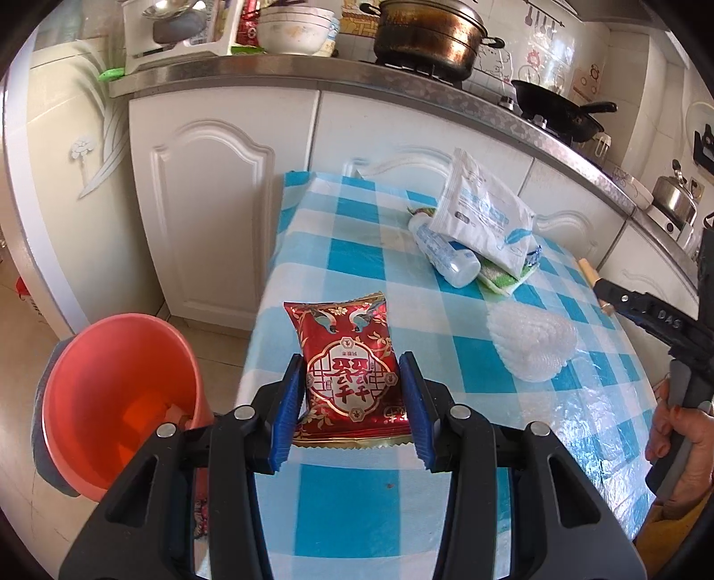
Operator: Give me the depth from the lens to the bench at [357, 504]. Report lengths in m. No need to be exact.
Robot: Approximately 0.11 meters
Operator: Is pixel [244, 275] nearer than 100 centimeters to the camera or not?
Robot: Yes
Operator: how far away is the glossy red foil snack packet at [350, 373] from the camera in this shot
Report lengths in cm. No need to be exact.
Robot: Approximately 11 centimeters
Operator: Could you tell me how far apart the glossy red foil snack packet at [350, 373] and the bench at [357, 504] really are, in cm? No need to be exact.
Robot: Approximately 8 centimeters
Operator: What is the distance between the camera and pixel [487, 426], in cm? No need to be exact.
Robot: Approximately 7 centimeters
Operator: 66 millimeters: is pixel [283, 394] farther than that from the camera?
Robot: Yes
